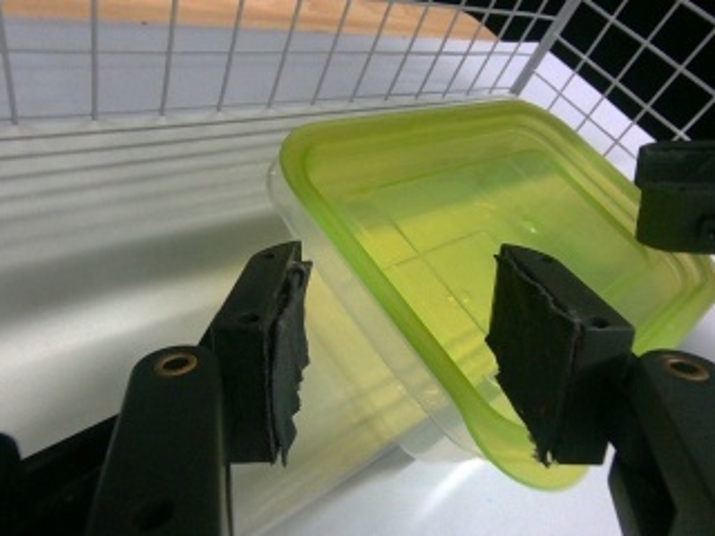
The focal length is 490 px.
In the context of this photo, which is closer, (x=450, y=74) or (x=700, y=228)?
(x=700, y=228)

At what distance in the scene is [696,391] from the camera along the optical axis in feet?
0.201

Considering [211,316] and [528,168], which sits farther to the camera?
[528,168]

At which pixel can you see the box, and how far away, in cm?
[463,255], 18.1 cm

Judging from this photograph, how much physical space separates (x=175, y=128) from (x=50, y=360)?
0.109 m

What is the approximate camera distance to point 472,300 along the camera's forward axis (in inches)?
6.78

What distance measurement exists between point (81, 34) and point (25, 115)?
2.52 inches

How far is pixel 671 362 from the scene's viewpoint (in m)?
0.067

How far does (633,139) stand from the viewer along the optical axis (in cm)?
40.0

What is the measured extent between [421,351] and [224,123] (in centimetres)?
15.5

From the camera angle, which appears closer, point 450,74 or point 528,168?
point 528,168

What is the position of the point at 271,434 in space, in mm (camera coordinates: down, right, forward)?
(27, -14, 78)

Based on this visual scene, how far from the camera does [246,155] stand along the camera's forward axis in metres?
0.203

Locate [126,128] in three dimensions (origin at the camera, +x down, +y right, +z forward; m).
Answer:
(-0.054, -0.090, 0.187)

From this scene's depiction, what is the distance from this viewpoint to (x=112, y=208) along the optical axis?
161mm

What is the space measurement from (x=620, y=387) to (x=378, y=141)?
12.4cm

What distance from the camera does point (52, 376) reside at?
0.403 feet

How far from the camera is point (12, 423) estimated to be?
0.113 meters
